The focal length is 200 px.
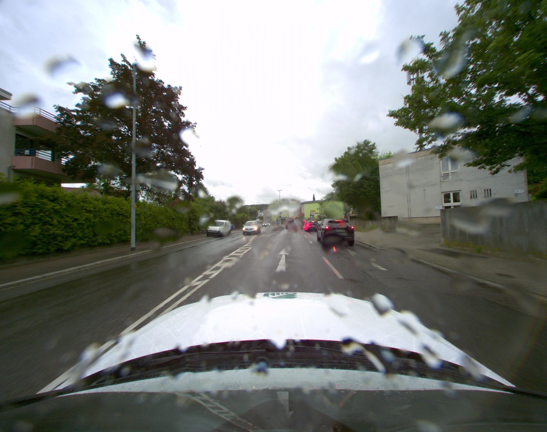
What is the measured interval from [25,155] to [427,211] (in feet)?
118

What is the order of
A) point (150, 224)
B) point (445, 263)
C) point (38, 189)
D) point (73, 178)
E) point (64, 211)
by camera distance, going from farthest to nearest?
1. point (73, 178)
2. point (150, 224)
3. point (64, 211)
4. point (38, 189)
5. point (445, 263)

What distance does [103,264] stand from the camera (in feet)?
26.7

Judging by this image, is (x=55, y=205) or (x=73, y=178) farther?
(x=73, y=178)

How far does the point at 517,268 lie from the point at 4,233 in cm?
1606

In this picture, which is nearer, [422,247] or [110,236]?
[422,247]

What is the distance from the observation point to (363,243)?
12641 millimetres

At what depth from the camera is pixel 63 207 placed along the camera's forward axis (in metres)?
8.91

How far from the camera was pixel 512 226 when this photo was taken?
6.60 metres

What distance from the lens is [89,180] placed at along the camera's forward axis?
669 inches

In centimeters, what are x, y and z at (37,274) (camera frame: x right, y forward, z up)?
(-745, 635, -183)

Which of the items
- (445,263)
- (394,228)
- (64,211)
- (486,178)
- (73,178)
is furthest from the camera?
(486,178)

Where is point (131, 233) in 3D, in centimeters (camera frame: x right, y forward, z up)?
(-769, 1082, -100)

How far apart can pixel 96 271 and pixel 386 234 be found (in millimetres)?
17721

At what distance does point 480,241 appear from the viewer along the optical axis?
775 cm

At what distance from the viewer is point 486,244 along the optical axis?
7.48 metres

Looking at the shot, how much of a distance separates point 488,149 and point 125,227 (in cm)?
2113

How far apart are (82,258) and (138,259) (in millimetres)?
2140

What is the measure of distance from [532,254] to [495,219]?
59.0 inches

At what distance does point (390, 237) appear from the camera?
47.3 feet

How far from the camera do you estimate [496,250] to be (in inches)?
281

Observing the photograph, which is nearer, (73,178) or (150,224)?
(150,224)

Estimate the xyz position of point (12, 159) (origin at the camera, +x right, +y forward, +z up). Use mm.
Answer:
(-16962, 13133, 3477)
